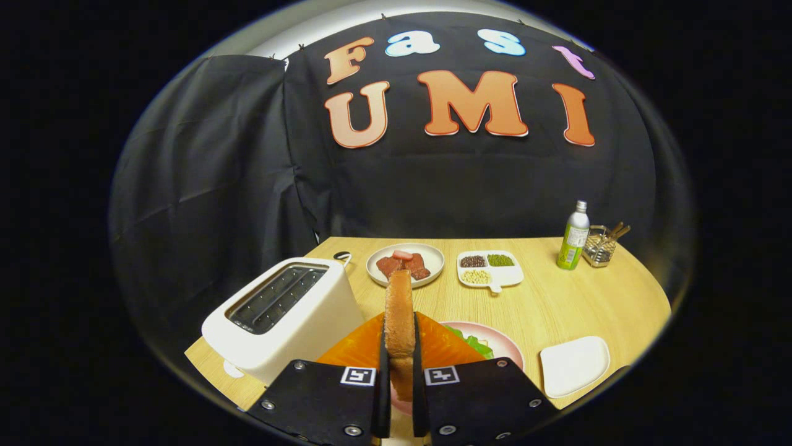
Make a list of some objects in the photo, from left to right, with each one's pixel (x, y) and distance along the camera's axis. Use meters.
1. orange letter: [343, 132], 0.775 m
2. red meat slice: [387, 265], 0.523 m
3. red meat slice: [416, 263], 0.533 m
4. white round plate: [434, 259], 0.563 m
5. orange letter: [494, 90], 0.485 m
6. pink plate: [502, 345], 0.233 m
7. white divided dish: [503, 276], 0.435 m

